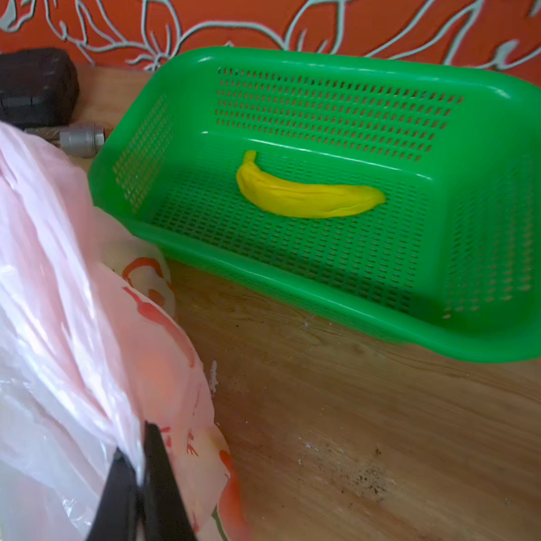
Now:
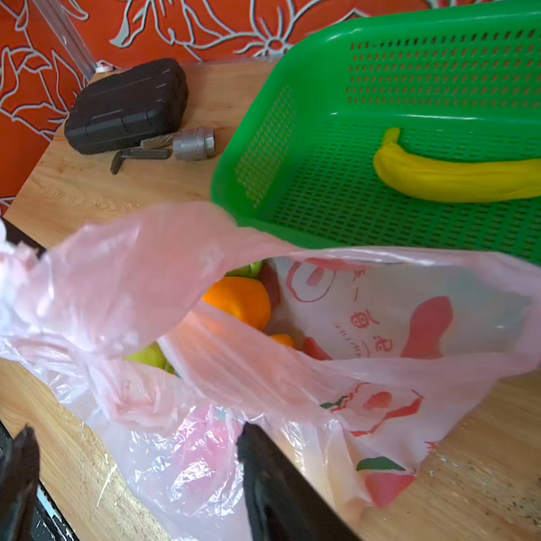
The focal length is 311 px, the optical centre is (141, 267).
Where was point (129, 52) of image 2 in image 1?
[15, 38]
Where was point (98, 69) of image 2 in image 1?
out of view
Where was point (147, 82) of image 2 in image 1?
[34, 67]
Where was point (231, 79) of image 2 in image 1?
[125, 85]
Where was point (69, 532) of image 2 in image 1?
out of view
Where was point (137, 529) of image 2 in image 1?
out of view
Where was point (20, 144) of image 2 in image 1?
out of view
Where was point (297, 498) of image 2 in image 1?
on the gripper
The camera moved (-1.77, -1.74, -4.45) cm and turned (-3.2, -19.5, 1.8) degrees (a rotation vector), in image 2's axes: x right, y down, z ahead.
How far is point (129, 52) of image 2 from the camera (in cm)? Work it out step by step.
In image 1: (15, 38)
Lens distortion: small, but non-square pixels can throw off triangulation
Depth by eye ≈ 73.1 cm
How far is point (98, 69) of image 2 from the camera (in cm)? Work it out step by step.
In image 1: out of view, so can't triangulate
Depth by eye ≈ 82.7 cm
